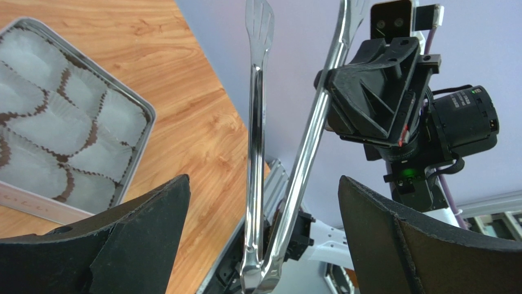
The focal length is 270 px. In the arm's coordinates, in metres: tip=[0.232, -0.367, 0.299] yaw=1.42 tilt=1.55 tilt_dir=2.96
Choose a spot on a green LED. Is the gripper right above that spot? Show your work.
Green LED: at (404, 173)
Spot straight below the gripper: (49, 260)
Error right in the picture ≈ 0.213 m
Error up in the picture ≈ 0.097 m
Picture right, in the arm's axes = (cos(yaw), sin(yaw)) = (cos(1.42), sin(1.42)) = (0.150, 0.989)
Picture up, in the arm's axes = (-sin(yaw), cos(yaw)) = (-0.989, 0.150)
Move = error right × picture right + error up × picture up = 0.213 × (0.150, 0.989) + 0.097 × (-0.989, 0.150) = (-0.064, 0.225) m
Target = tip + move = (0.232, -0.367) + (-0.064, 0.225) = (0.168, -0.142) m
Distance to move = √((-0.064)² + 0.225²) = 0.234 m
Lined up (within 0.02 m)? 0.234 ≥ 0.02, so no
